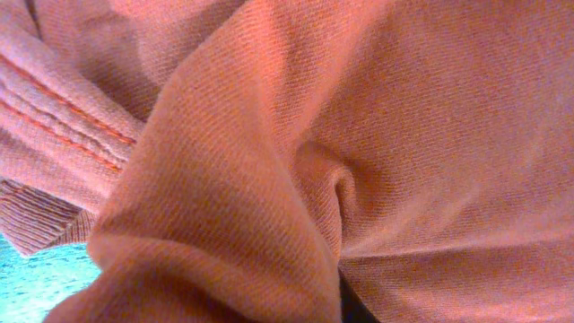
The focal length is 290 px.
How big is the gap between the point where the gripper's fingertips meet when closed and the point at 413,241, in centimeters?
5.0

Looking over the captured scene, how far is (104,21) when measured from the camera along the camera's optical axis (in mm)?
75

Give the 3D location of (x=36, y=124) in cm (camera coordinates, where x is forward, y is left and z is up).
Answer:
(7.4, 6.4, 1.0)

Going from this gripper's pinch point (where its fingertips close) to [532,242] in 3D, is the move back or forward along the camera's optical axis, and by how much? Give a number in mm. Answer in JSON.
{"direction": "forward", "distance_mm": 25}

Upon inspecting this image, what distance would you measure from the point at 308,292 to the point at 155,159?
45mm

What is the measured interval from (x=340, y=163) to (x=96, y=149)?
0.069 metres

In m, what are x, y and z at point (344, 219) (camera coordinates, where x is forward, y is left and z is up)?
(0.098, -0.019, -0.019)

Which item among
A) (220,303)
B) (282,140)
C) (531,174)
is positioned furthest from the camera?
(531,174)

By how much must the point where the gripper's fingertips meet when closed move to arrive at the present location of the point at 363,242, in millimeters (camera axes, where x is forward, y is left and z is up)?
(6, -27, 6)

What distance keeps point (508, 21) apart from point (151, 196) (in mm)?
115

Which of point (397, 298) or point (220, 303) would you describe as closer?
point (220, 303)

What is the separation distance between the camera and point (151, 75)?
0.257 feet

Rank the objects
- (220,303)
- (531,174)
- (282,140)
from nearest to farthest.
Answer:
(220,303) → (282,140) → (531,174)

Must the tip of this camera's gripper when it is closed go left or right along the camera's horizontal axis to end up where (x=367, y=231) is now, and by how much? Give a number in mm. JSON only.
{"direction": "right", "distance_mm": 28}

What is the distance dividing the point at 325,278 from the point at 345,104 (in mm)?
51

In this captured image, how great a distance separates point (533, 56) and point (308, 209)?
8.8cm

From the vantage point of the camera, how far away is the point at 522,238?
11.8cm

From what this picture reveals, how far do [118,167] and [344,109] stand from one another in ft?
0.219

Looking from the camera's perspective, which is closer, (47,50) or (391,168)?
(47,50)

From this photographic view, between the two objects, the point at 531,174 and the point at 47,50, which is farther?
the point at 531,174

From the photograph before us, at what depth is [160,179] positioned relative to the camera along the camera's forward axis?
0.064 m

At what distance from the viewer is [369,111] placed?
9.0cm

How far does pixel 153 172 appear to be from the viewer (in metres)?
0.064

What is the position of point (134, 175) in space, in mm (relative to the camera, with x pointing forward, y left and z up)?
(65, 34, -3)

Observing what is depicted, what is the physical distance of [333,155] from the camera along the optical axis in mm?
92

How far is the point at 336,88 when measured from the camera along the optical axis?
3.44 inches

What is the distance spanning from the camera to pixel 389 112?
91 mm
